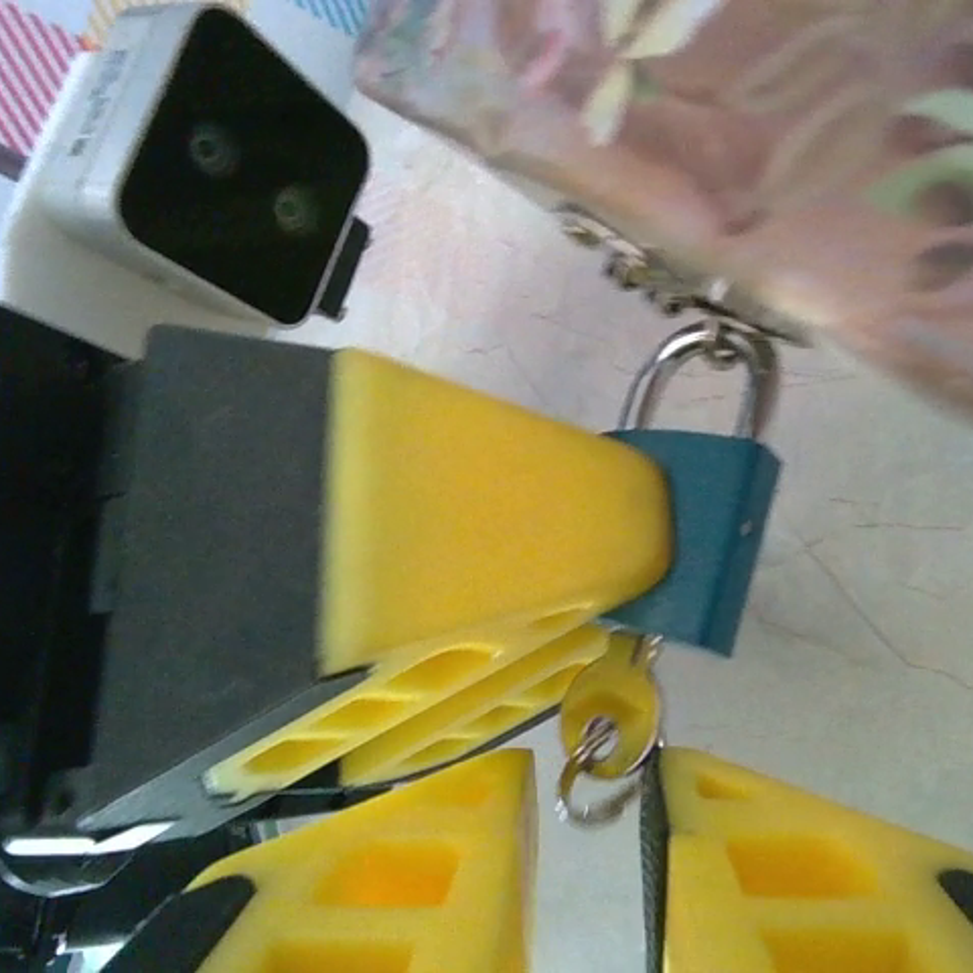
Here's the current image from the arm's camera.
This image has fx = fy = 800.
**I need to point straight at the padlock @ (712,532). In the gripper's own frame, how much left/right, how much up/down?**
13 millimetres to the right and 30 millimetres up

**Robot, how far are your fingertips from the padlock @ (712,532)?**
Approx. 34 millimetres

